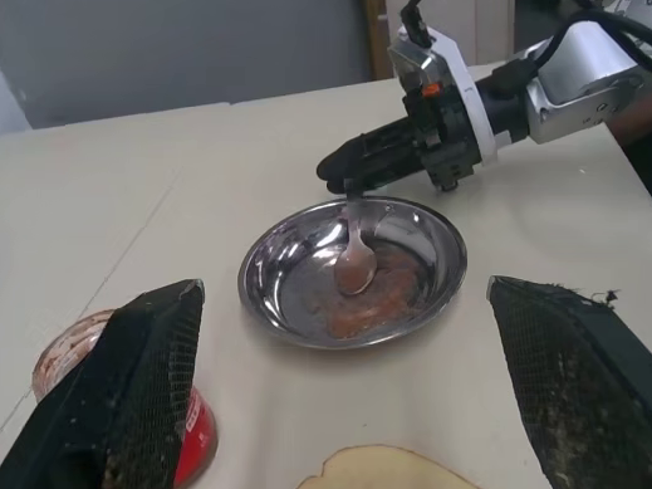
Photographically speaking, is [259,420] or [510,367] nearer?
[510,367]

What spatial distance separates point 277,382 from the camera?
267mm

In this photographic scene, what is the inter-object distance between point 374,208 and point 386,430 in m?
0.15

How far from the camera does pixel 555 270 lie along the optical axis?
296mm

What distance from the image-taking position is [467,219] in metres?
0.35

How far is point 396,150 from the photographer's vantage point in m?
0.33

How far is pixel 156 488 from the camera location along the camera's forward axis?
7.0cm

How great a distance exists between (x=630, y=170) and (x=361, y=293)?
219 millimetres

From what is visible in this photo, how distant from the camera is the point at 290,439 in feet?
0.78

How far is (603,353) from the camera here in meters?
0.07

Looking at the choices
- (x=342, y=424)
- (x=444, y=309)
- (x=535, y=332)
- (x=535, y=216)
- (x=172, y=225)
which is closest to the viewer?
(x=535, y=332)

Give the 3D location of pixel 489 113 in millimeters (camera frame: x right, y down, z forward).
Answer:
(99, -79, 307)

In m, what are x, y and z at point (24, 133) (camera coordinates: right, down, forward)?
(-0.456, -0.168, 0.731)

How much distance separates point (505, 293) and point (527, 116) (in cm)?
24.3

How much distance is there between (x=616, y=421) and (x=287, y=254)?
277mm

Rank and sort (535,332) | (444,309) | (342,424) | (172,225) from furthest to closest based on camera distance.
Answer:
(172,225) → (444,309) → (342,424) → (535,332)

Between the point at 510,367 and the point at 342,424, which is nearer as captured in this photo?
the point at 510,367

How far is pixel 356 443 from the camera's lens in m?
0.23

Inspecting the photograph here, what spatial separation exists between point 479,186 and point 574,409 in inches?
12.63

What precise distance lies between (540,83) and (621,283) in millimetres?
123

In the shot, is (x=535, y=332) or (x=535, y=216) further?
(x=535, y=216)

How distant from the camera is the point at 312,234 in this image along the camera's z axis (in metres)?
0.34

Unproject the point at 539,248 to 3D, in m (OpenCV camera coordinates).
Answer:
(0.132, 0.003, 0.312)
